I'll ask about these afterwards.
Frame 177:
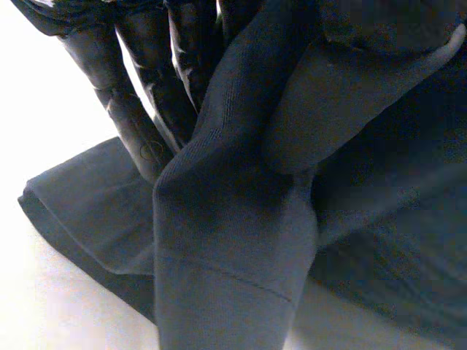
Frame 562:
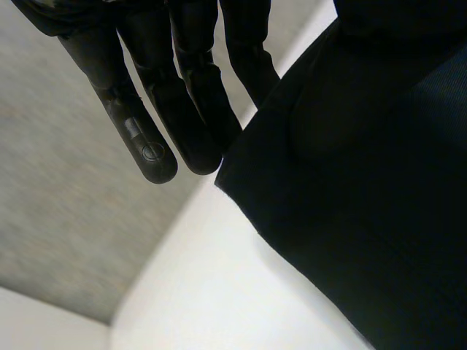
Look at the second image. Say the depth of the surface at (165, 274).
59 cm

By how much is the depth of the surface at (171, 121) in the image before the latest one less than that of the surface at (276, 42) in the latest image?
57 cm

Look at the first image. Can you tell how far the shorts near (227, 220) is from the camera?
11 cm

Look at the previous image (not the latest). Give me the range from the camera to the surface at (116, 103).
13 cm

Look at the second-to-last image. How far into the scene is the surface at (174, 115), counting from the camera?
14 cm

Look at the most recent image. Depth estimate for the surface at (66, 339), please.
56 cm

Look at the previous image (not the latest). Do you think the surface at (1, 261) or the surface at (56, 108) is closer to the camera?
the surface at (1, 261)

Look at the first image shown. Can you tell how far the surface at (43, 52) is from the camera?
59 cm

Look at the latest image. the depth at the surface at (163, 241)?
69 cm

